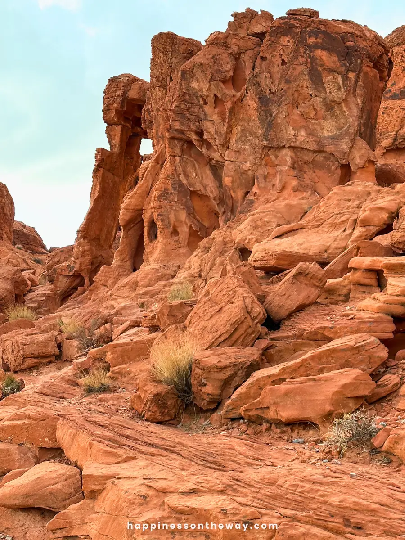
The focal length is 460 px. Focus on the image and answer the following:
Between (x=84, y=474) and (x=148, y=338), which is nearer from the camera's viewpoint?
(x=84, y=474)

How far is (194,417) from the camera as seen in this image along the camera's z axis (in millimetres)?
6539

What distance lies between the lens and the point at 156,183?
18750mm

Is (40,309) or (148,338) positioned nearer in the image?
(148,338)

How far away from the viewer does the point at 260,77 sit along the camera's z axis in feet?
53.6

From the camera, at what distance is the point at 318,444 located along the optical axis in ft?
15.8

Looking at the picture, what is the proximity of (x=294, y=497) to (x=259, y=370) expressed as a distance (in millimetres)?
2482

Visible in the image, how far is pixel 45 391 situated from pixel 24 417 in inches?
76.5

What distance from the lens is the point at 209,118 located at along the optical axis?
55.7ft

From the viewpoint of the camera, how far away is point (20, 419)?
652cm

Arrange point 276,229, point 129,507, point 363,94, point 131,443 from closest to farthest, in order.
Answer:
point 129,507 → point 131,443 → point 276,229 → point 363,94

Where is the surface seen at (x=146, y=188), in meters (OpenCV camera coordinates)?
(-2.38, -3.42, 19.44)

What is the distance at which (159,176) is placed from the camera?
18.9m

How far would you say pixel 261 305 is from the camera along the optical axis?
7.57 meters

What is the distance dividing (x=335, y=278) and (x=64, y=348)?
284 inches

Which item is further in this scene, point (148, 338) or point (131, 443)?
point (148, 338)

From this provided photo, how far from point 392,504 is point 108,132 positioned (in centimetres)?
2459

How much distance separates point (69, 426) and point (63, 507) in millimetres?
1125

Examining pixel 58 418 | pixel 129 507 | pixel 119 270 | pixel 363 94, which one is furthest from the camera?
pixel 119 270

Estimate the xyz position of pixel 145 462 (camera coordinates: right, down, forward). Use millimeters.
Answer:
(-579, 1961, 4688)

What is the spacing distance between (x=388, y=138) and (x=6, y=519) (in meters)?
29.8

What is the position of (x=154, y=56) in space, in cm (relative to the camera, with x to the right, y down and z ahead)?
(-203, -903, 1955)

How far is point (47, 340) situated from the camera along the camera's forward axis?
39.8 feet
